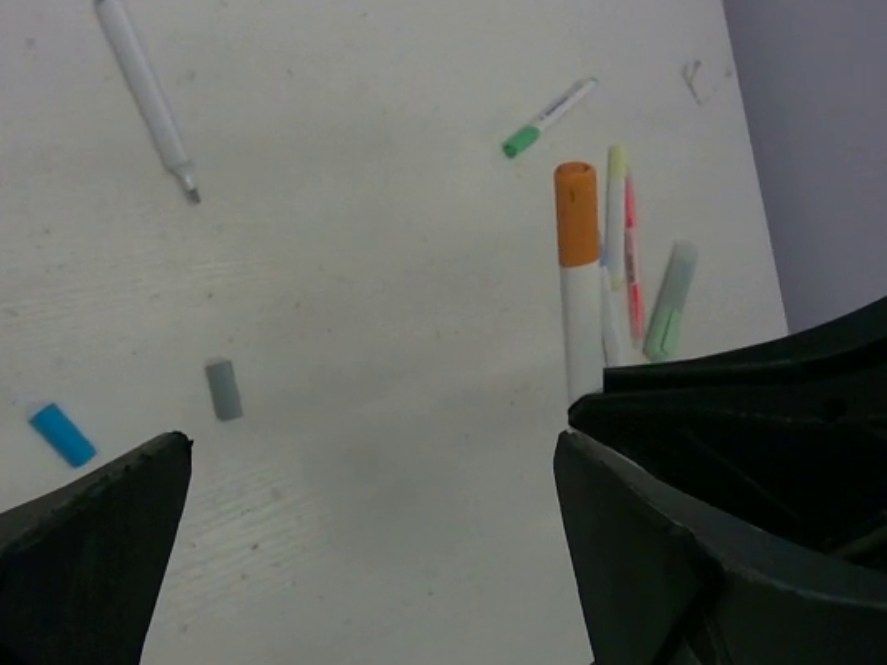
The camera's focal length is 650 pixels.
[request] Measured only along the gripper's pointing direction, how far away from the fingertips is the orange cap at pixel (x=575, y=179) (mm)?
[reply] 75mm.
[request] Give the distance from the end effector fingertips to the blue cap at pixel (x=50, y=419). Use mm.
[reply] 210mm.
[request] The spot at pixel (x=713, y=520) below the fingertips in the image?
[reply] Yes.
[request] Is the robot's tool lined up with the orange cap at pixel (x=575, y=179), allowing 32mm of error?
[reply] No.
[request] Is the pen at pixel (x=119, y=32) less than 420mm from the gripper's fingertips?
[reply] Yes.
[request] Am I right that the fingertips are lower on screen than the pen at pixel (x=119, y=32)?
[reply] Yes.
